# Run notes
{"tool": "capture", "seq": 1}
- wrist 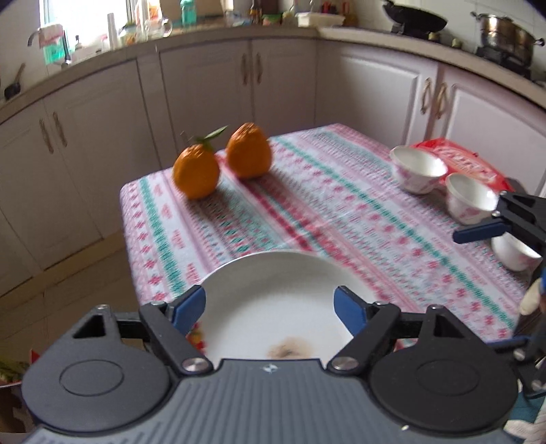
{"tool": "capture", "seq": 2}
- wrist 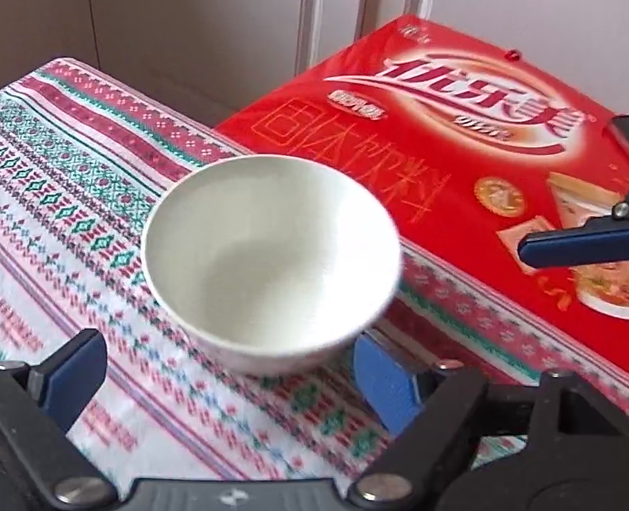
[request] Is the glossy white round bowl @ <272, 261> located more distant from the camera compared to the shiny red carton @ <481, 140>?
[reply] nope
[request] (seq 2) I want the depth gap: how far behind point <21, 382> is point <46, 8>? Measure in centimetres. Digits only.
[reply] 75
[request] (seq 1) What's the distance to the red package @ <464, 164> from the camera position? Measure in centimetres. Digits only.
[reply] 53
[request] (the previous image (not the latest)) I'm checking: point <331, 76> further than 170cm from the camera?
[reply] nope
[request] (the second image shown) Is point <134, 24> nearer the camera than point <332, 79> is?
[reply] nope
